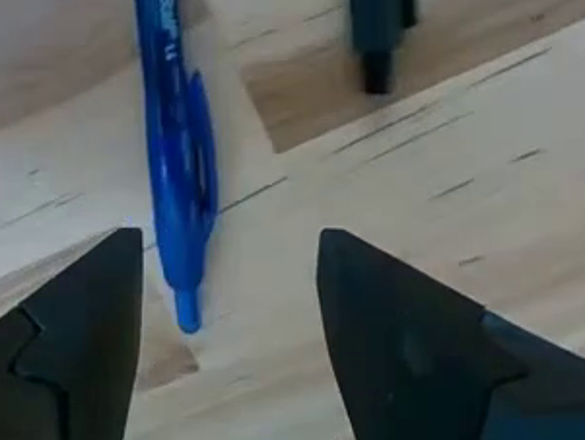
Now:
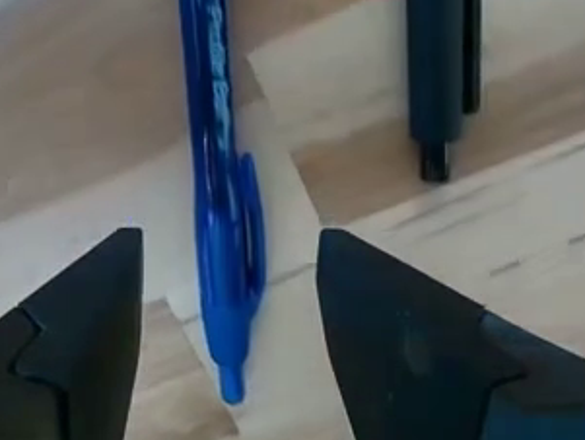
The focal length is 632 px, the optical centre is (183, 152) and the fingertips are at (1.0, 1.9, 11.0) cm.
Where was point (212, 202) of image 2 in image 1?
[163, 125]
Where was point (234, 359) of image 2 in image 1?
[189, 282]
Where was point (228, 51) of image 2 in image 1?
out of view
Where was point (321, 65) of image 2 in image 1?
out of view
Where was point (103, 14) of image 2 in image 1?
out of view
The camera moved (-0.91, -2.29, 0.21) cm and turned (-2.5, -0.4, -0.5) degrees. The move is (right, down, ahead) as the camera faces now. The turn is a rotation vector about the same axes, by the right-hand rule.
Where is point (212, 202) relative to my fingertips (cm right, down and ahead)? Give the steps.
Same point in image 1: (163, 125)
Lens distortion: small
Without the rotation = (163, 125) rotated by (2.5, 0.4, 0.5) degrees = (168, 97)
Disparity in y = 97 - 202 = -105 px
Pixels from centre = 97 - 152 = -55 px
Depth = (focal length * move down - pixels from centre * move ahead) / disparity = (632 * (-2.29) - (-55) * 0.21) / (-105) = (-1447.28 - (-11.55)) / (-105) = -1435.73 / (-105) = 13.7 cm
Right of the camera = (x - centre x) * depth / focal length = (212 - 183) * 13.7 / 632 = 0.6 cm
Down from the camera = (y - centre y) * depth / focal length = (202 - 152) * 13.7 / 632 = 1.1 cm
From the fingertips = (right, down, depth) - fingertips = (0.6, 1.1, 13.7) - (1.0, 1.9, 11.0) = (-0.4, -0.8, 2.7) cm
Between the fingers? no
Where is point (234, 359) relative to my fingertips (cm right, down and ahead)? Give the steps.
Same point in image 1: (189, 282)
Lens distortion: small
Without the rotation = (189, 282) rotated by (2.5, 0.4, 0.5) degrees = (192, 254)
Disparity in y = 254 - 359 = -105 px
Pixels from centre = 254 - 152 = 102 px
Depth = (focal length * move down - pixels from centre * move ahead) / disparity = (632 * (-2.29) - 102 * 0.21) / (-105) = (-1447.28 - 21.42) / (-105) = -1468.7 / (-105) = 14.0 cm
Right of the camera = (x - centre x) * depth / focal length = (234 - 183) * 14.0 / 632 = 1.1 cm
Down from the camera = (y - centre y) * depth / focal length = (359 - 152) * 14.0 / 632 = 4.6 cm
From the fingertips = (right, down, depth) - fingertips = (1.1, 4.6, 14.0) - (1.0, 1.9, 11.0) = (0.1, 2.7, 3.0) cm
Between the fingers? no
